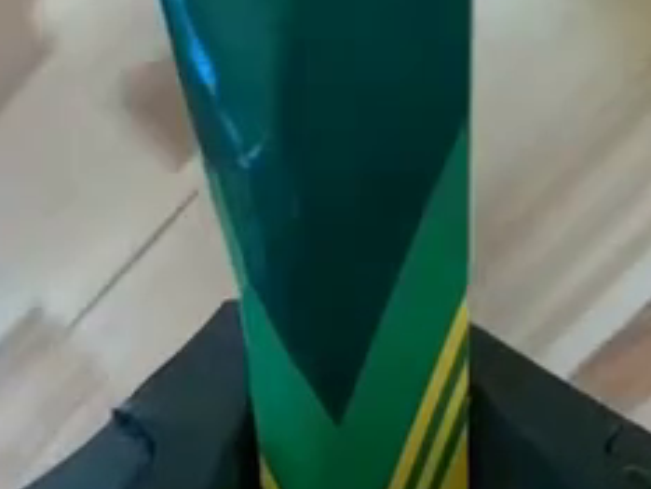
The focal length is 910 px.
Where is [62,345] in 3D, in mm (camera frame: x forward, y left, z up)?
(192, 56, -21)

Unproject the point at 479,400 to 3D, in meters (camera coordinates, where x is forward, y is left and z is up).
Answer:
(0.082, -0.013, -0.014)

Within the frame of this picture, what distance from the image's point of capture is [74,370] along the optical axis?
0.193m

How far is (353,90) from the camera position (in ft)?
0.194

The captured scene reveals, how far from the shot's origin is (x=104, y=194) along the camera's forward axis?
18.6 cm

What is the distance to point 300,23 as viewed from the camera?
57 millimetres

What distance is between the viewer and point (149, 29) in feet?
0.593

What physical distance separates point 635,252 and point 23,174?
0.428 feet

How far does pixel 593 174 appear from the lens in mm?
194

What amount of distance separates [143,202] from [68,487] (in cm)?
12.9

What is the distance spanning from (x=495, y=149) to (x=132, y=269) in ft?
0.264

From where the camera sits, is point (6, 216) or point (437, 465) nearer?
point (437, 465)

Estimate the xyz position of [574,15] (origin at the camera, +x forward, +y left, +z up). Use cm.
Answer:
(18.6, -5.1, 4.7)

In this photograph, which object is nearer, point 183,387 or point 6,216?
point 183,387

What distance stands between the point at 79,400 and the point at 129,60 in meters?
0.074

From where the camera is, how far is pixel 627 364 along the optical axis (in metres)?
0.202

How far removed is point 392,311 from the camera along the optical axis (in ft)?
0.217

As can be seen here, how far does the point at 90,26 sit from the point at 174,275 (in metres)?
0.054

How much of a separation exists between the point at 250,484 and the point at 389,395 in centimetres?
1.8

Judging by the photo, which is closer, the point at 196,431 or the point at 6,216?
the point at 196,431

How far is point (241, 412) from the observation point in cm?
7.7
